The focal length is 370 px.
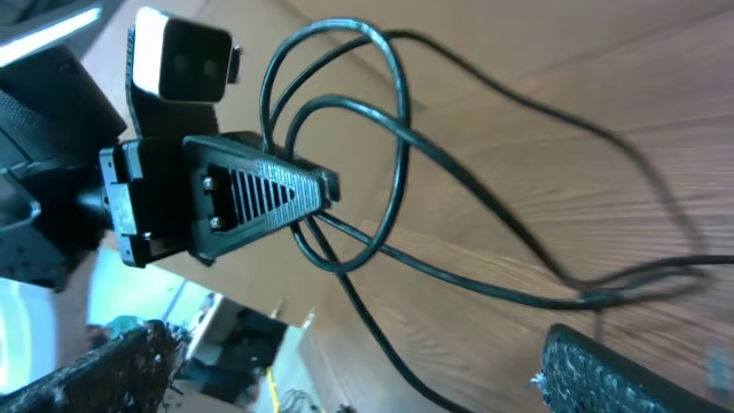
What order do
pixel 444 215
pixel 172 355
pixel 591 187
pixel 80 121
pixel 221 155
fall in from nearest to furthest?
pixel 172 355 → pixel 221 155 → pixel 80 121 → pixel 591 187 → pixel 444 215

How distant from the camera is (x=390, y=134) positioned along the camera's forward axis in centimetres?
117.4

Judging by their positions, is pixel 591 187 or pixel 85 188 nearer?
pixel 85 188

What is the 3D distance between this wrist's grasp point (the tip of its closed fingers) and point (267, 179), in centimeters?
10.9

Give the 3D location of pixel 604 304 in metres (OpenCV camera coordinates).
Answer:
(0.263, 0.109, 0.403)

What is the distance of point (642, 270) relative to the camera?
1.272ft

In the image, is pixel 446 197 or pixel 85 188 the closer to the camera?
pixel 85 188

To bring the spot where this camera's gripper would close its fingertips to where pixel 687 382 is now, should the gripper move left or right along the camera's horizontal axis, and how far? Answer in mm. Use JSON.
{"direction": "right", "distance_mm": 276}

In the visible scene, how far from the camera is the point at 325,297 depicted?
1.103m

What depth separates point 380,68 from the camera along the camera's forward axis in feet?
3.598

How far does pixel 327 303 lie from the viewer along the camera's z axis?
1.062m

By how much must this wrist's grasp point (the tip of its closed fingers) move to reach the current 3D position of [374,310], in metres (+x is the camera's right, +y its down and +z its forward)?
(0.023, 0.195, 0.717)

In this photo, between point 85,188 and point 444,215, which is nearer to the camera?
point 85,188

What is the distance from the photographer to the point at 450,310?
0.608 m

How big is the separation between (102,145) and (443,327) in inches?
20.73

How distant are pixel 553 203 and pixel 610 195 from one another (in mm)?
81

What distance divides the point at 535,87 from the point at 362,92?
1.780 ft

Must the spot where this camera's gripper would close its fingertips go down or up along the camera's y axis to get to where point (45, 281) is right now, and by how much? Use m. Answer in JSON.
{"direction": "down", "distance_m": 0.022}

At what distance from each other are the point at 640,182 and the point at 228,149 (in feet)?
1.541

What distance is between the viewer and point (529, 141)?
0.648 m

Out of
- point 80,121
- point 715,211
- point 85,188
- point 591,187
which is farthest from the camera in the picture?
point 591,187

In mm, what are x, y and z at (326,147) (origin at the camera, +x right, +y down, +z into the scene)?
(-112, -170, 1110)

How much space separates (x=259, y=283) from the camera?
1.083 metres

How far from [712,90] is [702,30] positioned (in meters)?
0.108

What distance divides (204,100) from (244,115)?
2.865 feet

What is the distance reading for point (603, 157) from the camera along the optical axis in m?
0.499

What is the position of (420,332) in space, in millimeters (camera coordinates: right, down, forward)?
(98, 221, 644)
